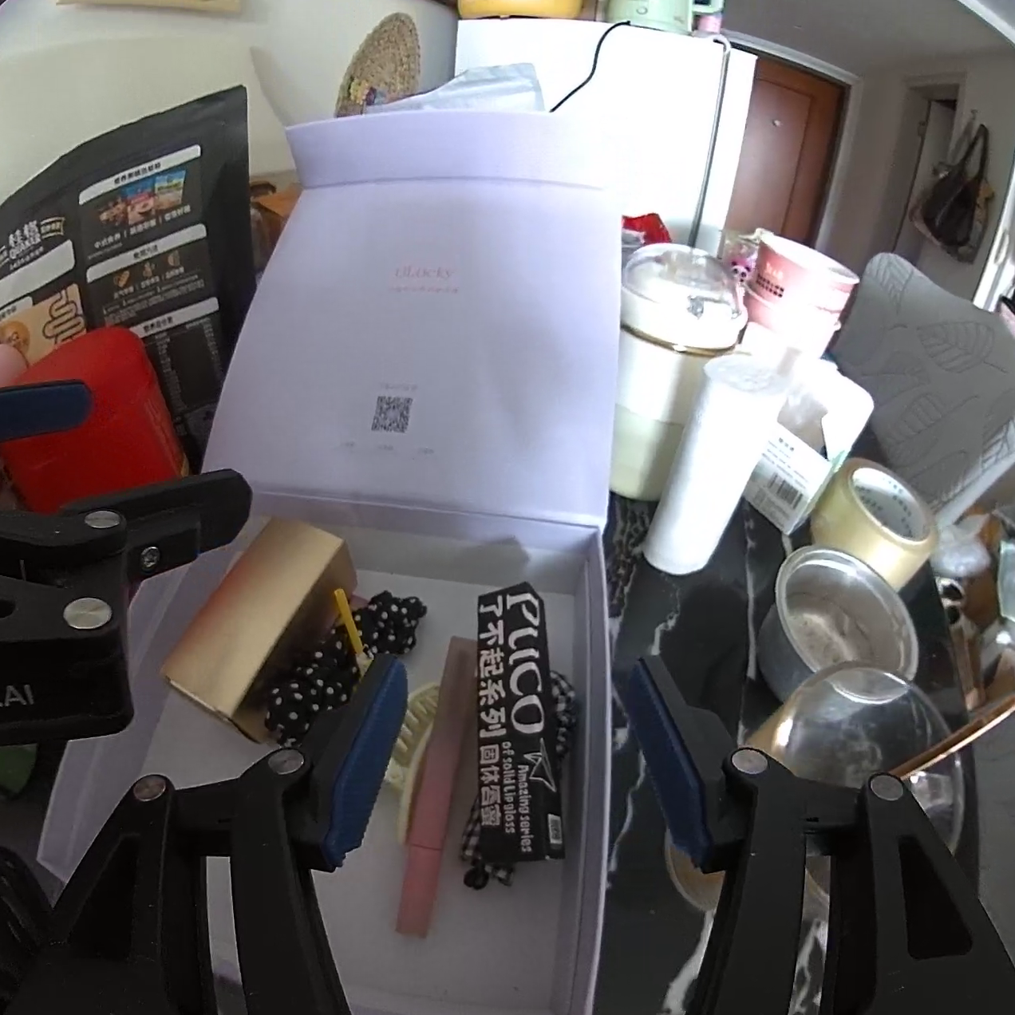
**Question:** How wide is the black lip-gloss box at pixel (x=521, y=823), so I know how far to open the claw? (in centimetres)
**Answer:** approx. 3.0 cm

